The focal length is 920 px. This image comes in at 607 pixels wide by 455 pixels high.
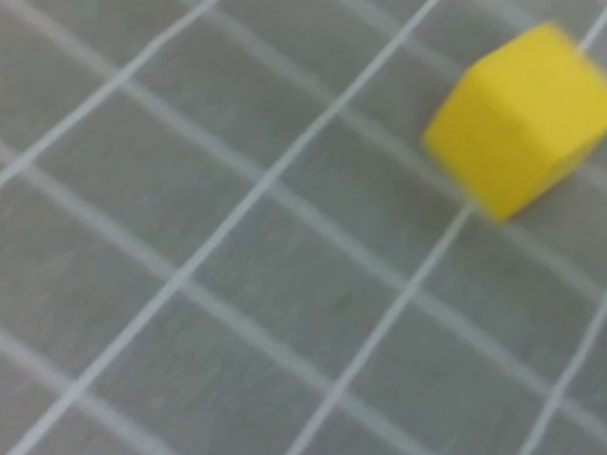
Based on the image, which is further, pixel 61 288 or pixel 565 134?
pixel 565 134

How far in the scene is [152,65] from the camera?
0.262 metres

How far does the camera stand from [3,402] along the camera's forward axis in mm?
205

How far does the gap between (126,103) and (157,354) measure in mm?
73

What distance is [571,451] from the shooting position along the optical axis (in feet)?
0.776

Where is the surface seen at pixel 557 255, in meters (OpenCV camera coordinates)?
(0.075, 0.008, 0.268)

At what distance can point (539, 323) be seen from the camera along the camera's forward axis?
25.4cm

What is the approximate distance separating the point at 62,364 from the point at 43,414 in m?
0.013

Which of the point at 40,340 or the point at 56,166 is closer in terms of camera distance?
the point at 40,340

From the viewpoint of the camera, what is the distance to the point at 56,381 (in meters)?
0.210

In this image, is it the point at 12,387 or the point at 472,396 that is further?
the point at 472,396

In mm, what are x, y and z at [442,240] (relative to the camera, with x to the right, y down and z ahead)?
(39, 4, 259)

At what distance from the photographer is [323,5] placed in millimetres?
292

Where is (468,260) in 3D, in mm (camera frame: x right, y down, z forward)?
(46, 9, 258)

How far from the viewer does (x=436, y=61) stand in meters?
0.293

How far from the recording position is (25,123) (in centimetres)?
24.1

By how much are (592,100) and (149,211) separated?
0.123 meters

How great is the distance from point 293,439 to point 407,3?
0.153 m

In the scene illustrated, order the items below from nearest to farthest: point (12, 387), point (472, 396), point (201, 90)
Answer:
1. point (12, 387)
2. point (472, 396)
3. point (201, 90)

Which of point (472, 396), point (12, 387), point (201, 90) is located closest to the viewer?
point (12, 387)

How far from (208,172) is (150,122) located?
0.021 metres

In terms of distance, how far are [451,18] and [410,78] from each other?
3.2 cm

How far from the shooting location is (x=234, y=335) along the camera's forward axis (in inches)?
8.94
